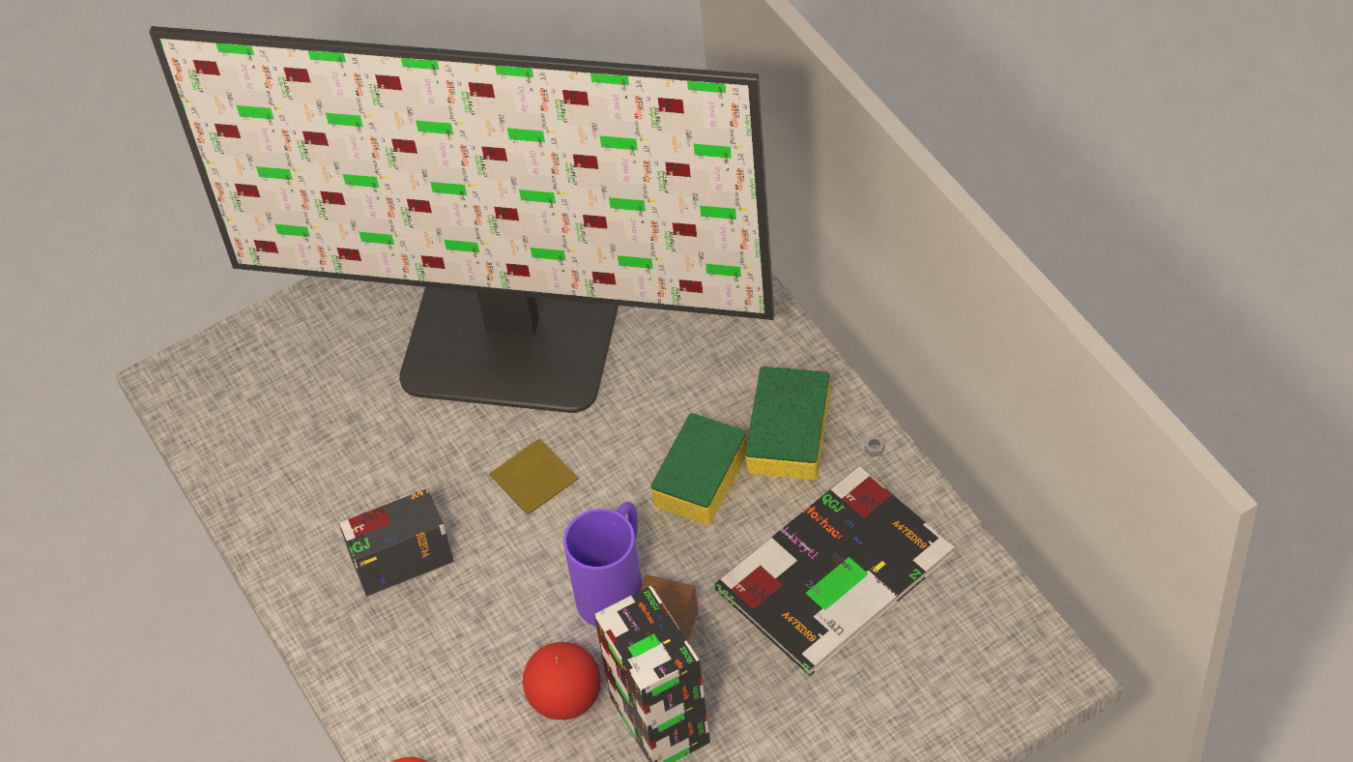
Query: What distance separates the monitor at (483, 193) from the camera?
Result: It's 2.44 metres away.
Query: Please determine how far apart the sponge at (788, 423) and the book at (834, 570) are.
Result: 0.17 metres or so.
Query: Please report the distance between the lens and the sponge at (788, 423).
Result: Looks like 2.52 metres.
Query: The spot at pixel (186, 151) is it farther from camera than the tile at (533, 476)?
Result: yes
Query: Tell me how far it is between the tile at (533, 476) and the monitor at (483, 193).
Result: Roughly 0.31 metres in a straight line.
